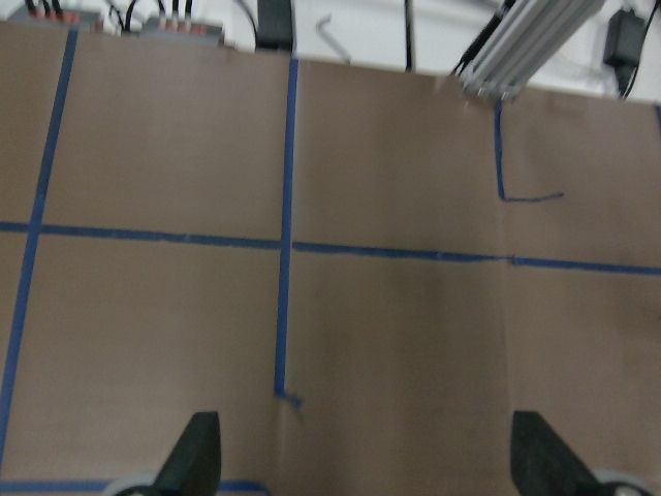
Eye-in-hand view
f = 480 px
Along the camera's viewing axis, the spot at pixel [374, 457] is 0.458 m out.
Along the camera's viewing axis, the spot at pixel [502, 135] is 0.623 m out.
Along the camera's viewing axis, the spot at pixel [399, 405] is 0.479 m out.
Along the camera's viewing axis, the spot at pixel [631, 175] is 0.648 m out.
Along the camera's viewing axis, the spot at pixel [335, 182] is 0.552 m out.
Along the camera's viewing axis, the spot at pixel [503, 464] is 0.481 m out.
